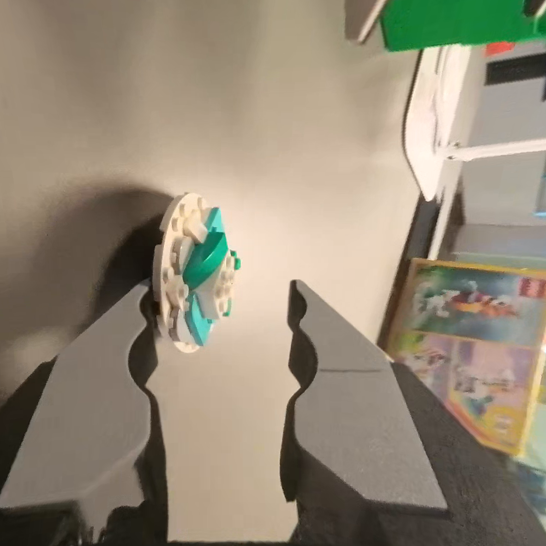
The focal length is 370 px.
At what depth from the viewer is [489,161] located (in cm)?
412.1

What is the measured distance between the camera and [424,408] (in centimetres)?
8.2

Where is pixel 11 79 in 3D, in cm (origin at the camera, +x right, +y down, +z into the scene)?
(-7.3, -5.3, 10.1)

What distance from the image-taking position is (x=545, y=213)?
463.5 cm

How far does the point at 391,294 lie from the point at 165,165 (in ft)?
1.153

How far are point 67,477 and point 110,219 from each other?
0.094 meters

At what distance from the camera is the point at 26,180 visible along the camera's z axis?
105mm

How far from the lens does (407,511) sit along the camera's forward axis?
0.061 m

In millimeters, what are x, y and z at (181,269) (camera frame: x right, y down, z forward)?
(-33, 0, 128)

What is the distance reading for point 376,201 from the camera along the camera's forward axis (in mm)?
359

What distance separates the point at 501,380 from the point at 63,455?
17.31 inches

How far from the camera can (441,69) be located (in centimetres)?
43.9

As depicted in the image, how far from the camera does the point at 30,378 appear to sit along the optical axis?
0.078 meters

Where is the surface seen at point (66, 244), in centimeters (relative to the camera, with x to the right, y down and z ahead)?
(-7.0, -0.9, 11.7)

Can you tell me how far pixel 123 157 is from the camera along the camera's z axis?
0.436 feet
